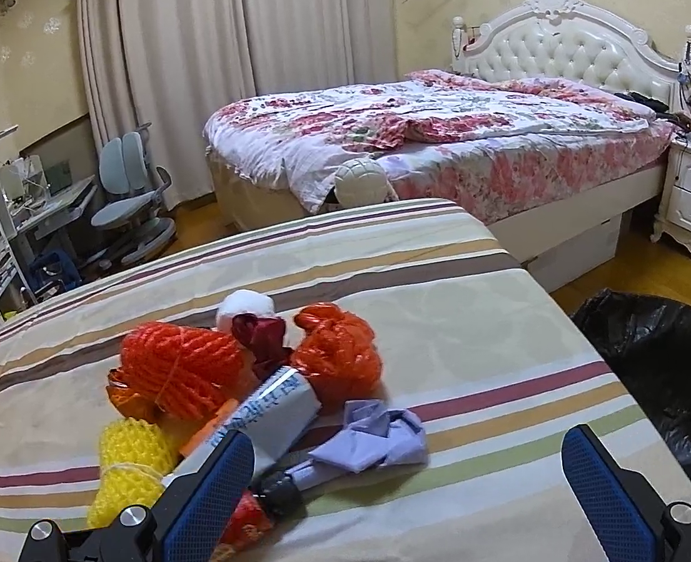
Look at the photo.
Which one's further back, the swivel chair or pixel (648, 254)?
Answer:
the swivel chair
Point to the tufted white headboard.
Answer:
(571, 48)
